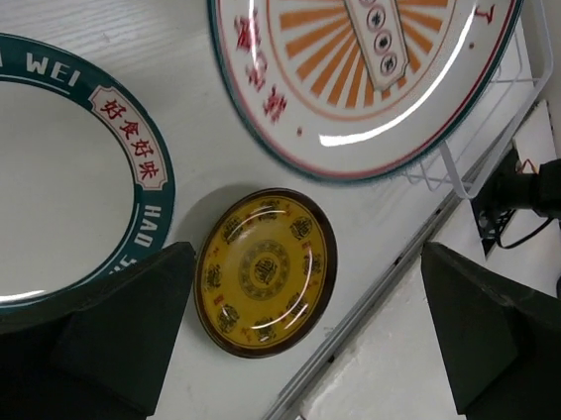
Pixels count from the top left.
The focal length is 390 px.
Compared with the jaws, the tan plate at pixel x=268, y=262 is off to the left.
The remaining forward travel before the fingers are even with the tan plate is 4 inches.
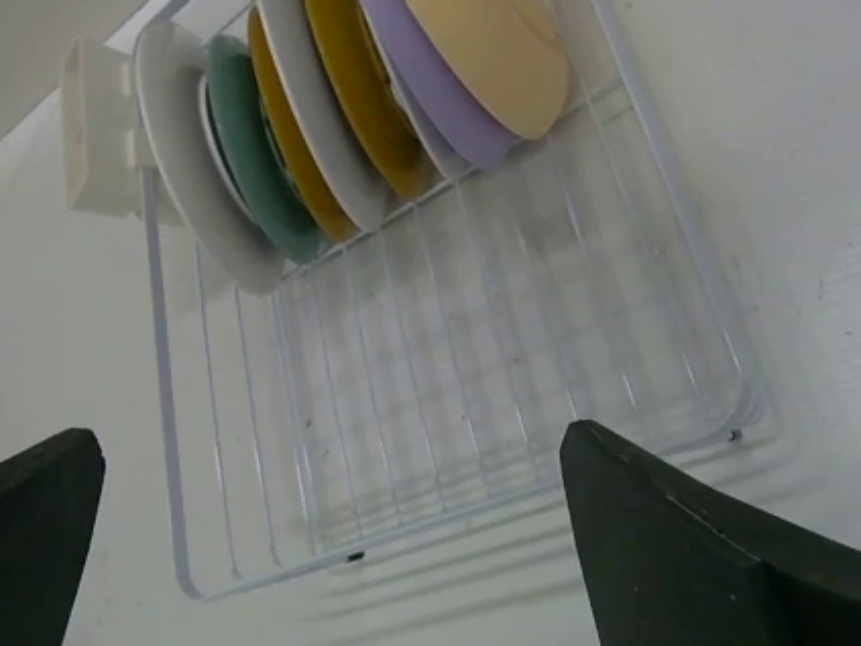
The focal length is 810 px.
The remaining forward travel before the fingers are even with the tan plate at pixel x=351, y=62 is 11 inches.
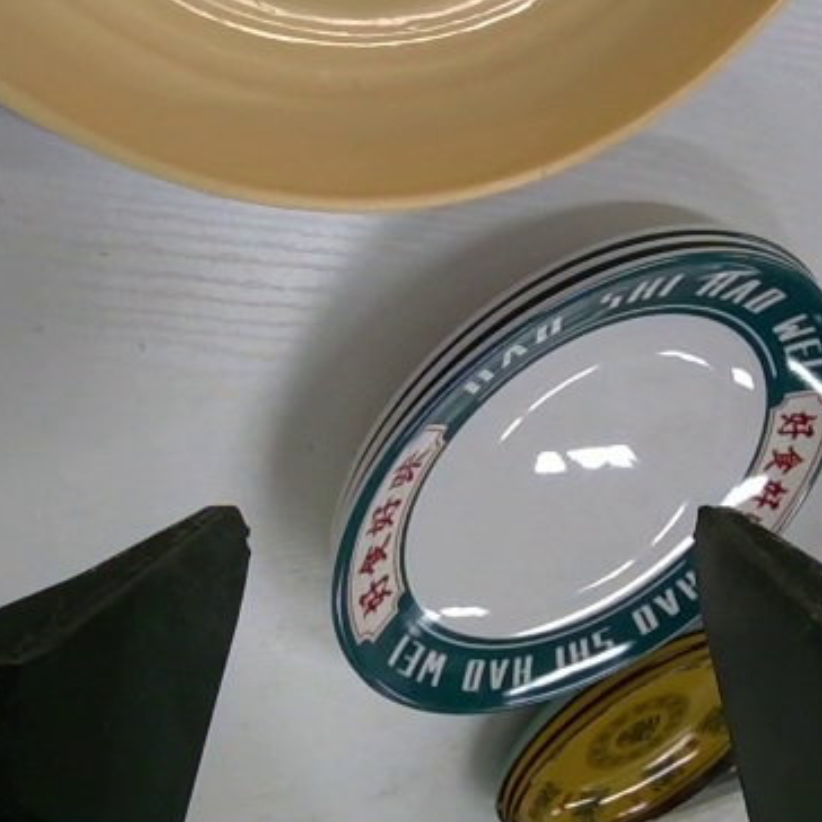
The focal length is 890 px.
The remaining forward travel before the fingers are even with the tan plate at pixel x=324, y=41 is 3 inches.
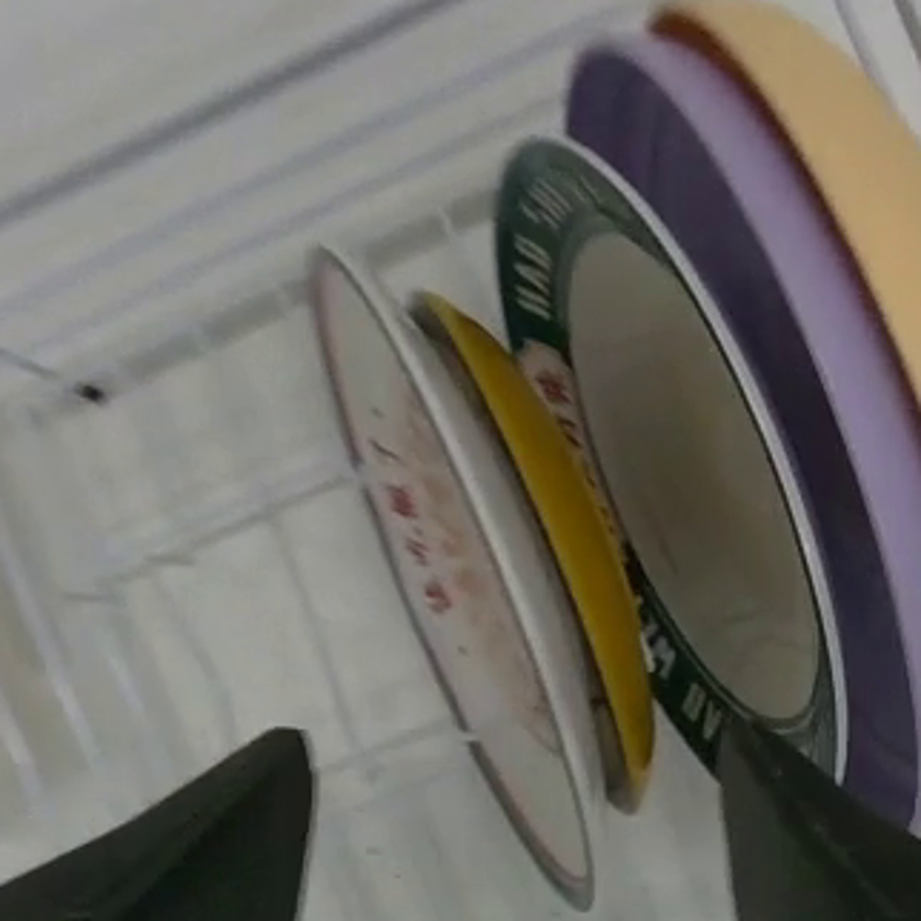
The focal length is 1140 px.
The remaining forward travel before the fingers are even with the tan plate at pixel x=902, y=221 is 3 inches.
